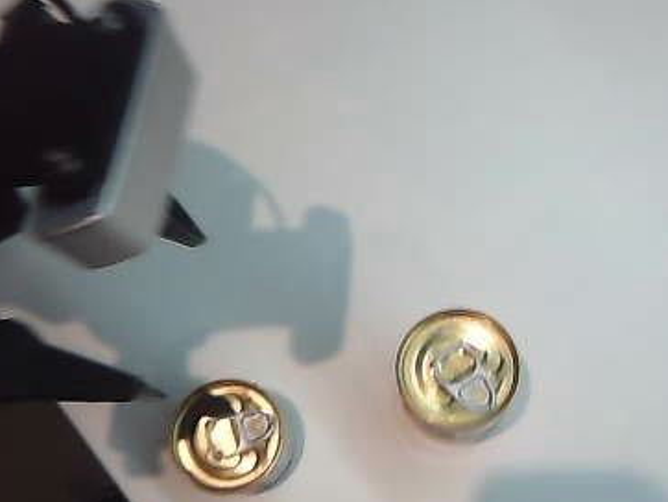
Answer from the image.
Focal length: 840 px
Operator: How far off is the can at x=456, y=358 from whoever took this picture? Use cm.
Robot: 35.8
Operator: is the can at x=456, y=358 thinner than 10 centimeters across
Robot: Yes
